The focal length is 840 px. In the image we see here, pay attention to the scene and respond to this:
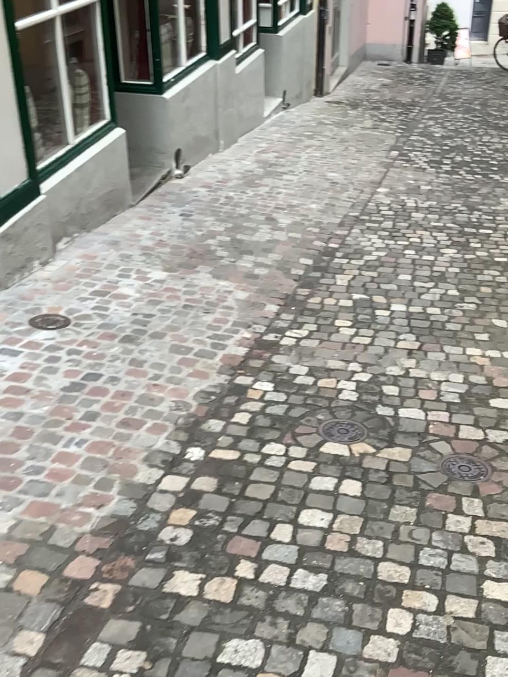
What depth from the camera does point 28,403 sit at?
325cm

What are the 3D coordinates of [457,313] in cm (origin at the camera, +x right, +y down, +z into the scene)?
(106, -13, 432)

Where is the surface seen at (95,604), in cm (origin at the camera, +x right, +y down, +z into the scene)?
(-43, 72, 227)

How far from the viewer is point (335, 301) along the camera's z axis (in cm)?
445

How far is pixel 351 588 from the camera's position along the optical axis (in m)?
2.34

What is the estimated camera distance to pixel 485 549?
2503 millimetres

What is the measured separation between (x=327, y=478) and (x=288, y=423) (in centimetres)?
41

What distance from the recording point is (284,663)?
2.09 metres

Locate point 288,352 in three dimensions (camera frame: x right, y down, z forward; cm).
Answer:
(16, 6, 384)

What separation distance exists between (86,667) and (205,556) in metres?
0.52

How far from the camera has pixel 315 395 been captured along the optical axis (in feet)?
11.3

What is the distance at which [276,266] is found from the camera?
4.92m

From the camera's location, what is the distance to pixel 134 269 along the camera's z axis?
471 cm

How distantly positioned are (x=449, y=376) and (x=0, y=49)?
2543 mm

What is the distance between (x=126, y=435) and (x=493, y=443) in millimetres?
1361

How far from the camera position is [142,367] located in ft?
11.8
